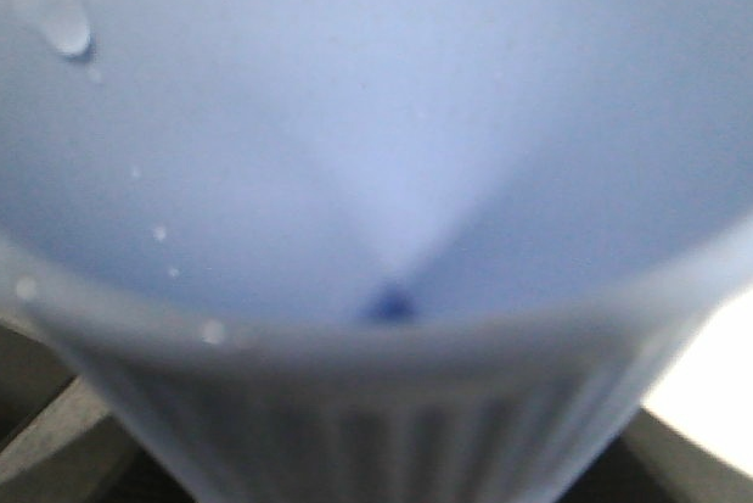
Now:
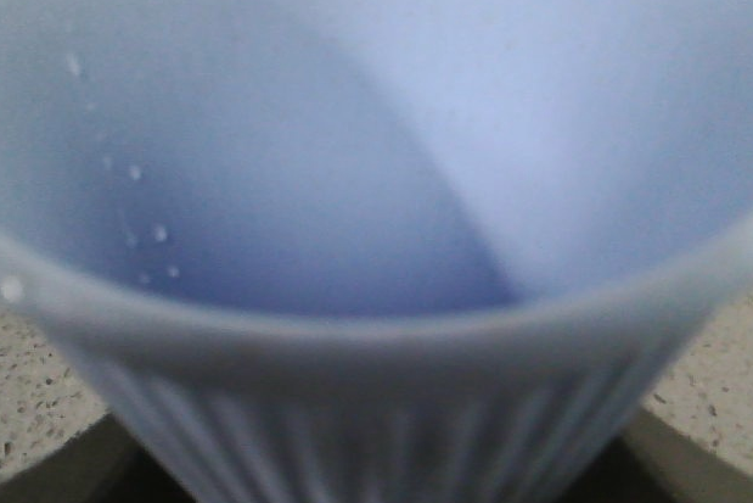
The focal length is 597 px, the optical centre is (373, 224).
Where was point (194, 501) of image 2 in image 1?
on the gripper
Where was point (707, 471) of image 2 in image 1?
on the gripper
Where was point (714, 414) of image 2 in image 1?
out of view
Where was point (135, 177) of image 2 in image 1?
moved
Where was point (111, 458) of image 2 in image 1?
on the gripper
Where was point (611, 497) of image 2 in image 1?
on the gripper
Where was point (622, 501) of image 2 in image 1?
on the gripper
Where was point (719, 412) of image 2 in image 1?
out of view
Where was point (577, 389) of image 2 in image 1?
on the gripper
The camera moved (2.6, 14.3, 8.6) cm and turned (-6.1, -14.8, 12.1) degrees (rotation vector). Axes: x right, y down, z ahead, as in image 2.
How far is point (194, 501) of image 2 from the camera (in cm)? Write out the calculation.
Match in image 1: it moves with the camera, so can't triangulate
Depth by eye ~ 6.6 cm
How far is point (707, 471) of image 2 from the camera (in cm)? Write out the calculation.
Match in image 1: it moves with the camera, so can't triangulate
Depth by eye ~ 7.1 cm
